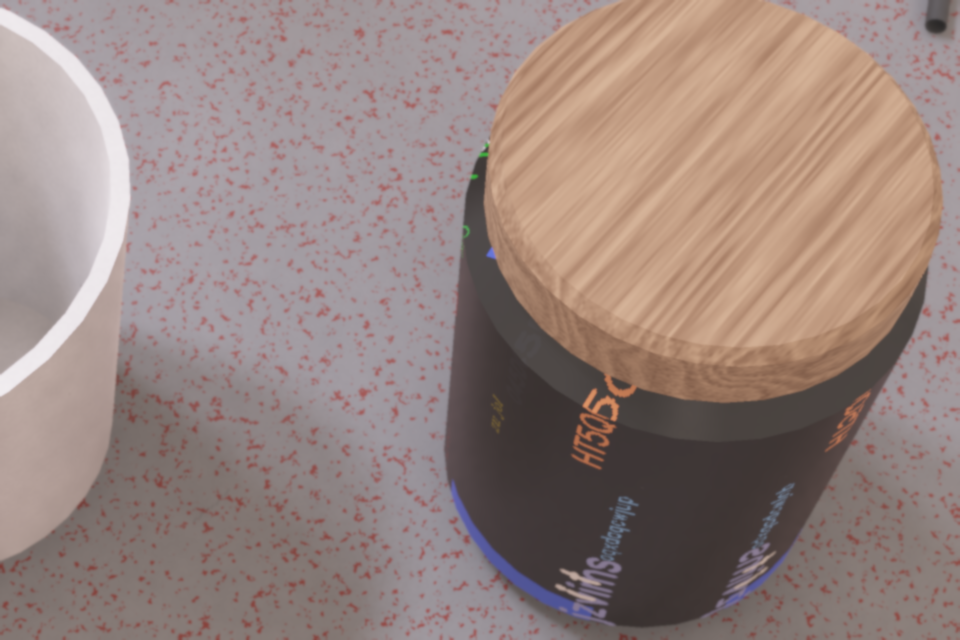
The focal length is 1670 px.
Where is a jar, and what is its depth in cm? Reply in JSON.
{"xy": [679, 300], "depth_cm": 23.7}
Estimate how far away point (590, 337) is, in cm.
24.0
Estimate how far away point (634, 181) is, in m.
0.247
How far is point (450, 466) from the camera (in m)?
0.324
